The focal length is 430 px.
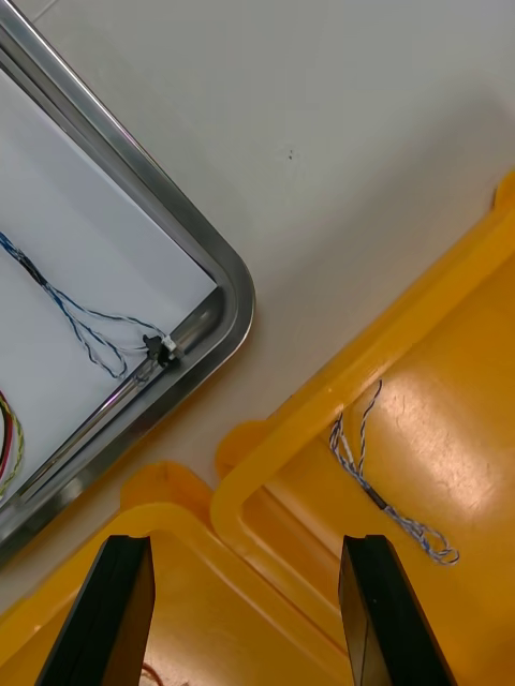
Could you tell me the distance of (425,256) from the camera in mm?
274

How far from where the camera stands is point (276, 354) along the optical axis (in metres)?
0.270

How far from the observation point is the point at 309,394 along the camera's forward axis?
211 millimetres

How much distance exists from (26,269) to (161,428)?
0.122 meters

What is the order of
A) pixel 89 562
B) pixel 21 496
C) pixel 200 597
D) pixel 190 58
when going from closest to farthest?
pixel 89 562
pixel 190 58
pixel 21 496
pixel 200 597

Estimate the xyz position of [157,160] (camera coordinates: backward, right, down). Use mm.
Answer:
(-242, -52, -105)

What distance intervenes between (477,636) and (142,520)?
0.296m

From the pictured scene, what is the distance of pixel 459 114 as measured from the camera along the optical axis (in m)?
0.261

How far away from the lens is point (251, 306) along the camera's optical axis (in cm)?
23.2

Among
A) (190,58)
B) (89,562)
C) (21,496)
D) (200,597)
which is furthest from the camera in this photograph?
(200,597)

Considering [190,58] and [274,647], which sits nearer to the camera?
[190,58]

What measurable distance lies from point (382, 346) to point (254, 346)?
8.6 cm

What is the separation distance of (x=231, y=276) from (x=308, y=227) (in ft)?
0.217

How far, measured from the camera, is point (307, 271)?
264 mm

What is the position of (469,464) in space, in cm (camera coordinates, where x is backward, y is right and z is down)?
(-29.9, 15.7, 8.7)

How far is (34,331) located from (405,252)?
232mm

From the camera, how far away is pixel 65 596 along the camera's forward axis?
205mm

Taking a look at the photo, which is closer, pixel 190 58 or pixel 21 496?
pixel 190 58

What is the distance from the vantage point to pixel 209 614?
0.290m

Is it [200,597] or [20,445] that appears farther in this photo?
[200,597]

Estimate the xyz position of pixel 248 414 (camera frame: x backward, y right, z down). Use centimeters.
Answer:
(-27.4, 0.0, 4.6)

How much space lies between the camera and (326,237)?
0.263 metres

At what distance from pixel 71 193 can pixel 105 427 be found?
0.137 metres
